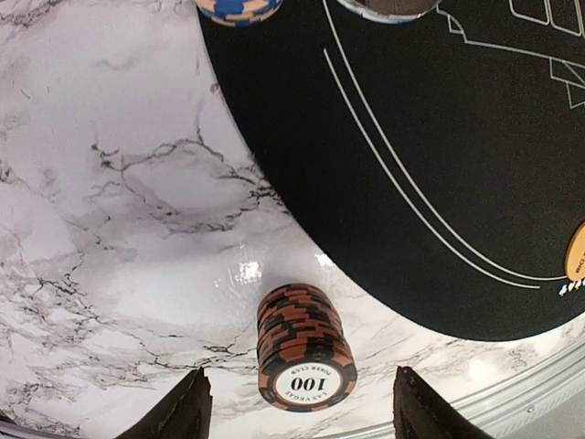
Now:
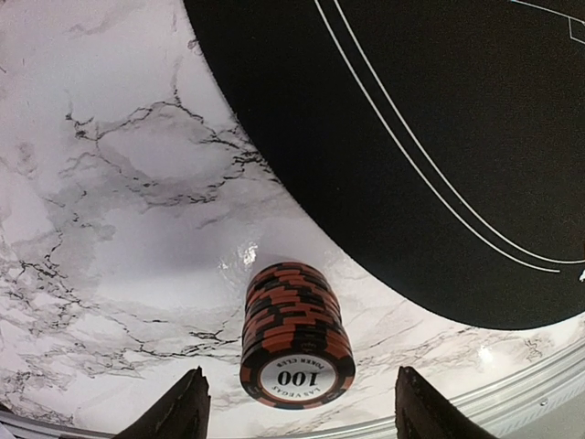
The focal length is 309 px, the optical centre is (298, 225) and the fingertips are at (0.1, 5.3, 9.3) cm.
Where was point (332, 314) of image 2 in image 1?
[336, 328]
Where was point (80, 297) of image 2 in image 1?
[98, 314]
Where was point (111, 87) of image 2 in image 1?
[136, 122]
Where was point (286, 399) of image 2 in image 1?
[297, 402]
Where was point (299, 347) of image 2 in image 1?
[310, 356]
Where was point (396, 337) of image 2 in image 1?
[390, 349]
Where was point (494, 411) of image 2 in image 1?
[485, 417]
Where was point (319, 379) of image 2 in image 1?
[326, 384]
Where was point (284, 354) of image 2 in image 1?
[298, 363]
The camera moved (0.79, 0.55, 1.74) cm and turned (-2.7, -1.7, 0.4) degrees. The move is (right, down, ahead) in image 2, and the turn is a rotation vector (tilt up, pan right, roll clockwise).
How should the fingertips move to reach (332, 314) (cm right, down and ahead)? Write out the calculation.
Same point in image 1: (336, 328)
Lens distortion: too large to triangulate
Depth by eye ≈ 10.9 cm
Right of the camera = (x - centre x) × depth / focal length = (332 - 298) × 10.9 / 309 = 1.2 cm
Down from the camera = (y - centre y) × depth / focal length = (314 - 225) × 10.9 / 309 = 3.1 cm
From the fingertips = (right, down, depth) - fingertips = (1.2, 3.1, 10.9) - (0.1, 5.3, 9.3) = (1.1, -2.2, 1.6) cm
Between the fingers? no
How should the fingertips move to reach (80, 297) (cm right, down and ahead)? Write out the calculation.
Same point in image 1: (98, 314)
Lens distortion: too large to triangulate
Depth by eye ≈ 13.5 cm
Right of the camera ≈ -11.7 cm
Down from the camera ≈ 3.9 cm
From the fingertips = (right, down, depth) - fingertips = (-11.7, 3.9, 13.5) - (0.1, 5.3, 9.3) = (-11.8, -1.4, 4.2) cm
Between the fingers? no
